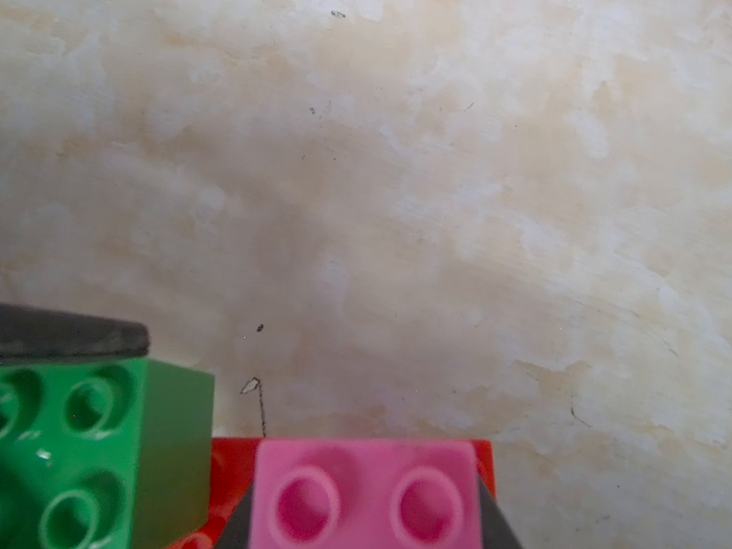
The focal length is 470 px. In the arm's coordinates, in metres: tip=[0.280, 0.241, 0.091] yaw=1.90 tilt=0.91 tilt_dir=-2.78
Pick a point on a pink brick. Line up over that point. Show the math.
Pink brick: at (366, 535)
Going straight down, the gripper lands at: (369, 494)
Offset right in the picture: about 0.001 m
Offset up in the picture: about -0.003 m
Picture right, in the arm's axes = (cos(yaw), sin(yaw)) = (cos(1.90), sin(1.90)) = (-0.323, 0.946)
Picture up, in the arm's axes = (-sin(yaw), cos(yaw)) = (-0.946, -0.323)
Move = offset right * picture right + offset up * picture up = 0.001 * (-0.323, 0.946) + (-0.003) * (-0.946, -0.323) = (0.003, 0.002) m
Target = tip + move = (0.280, 0.241) + (0.003, 0.002) = (0.283, 0.243) m
Distance to move = sqrt(0.003^2 + 0.002^2) = 0.004 m
Lined up to begin with (within 0.02 m)? 0.004 < 0.02, so yes
